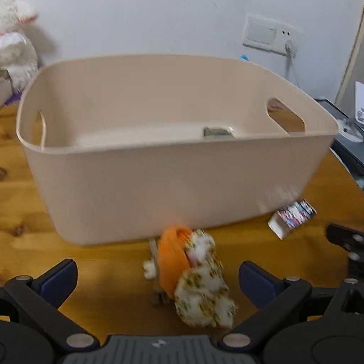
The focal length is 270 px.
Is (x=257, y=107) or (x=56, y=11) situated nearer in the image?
(x=257, y=107)

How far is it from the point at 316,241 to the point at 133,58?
12.06 inches

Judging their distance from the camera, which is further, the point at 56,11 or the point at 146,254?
the point at 56,11

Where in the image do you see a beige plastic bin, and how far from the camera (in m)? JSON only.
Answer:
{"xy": [166, 180], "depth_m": 0.180}

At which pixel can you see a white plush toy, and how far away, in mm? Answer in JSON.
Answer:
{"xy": [6, 40], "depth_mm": 380}

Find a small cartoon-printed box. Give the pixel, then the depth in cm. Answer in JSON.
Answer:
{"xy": [293, 213], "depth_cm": 26.3}

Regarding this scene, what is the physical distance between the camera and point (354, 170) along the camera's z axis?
1.735 feet

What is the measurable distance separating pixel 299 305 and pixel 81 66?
1.032ft

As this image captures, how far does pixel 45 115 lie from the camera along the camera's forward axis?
0.837 ft

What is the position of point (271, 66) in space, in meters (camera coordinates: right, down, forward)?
(0.255, -0.323, 0.666)

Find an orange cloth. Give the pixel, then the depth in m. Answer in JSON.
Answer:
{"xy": [172, 260], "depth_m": 0.188}

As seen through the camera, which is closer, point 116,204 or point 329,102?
point 116,204

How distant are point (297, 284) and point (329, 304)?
0.018m

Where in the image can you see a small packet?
[216, 133]

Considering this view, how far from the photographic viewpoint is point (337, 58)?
2.183 feet

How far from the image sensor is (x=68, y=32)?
0.508 m

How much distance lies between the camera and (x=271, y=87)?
33.1 centimetres

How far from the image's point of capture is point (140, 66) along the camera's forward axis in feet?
1.021

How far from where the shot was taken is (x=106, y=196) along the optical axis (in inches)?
6.89

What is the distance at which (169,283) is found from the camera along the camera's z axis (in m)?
0.184

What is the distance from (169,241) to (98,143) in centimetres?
20.1

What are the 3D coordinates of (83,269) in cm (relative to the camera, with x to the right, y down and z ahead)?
(-8.4, 7.5, 20.9)
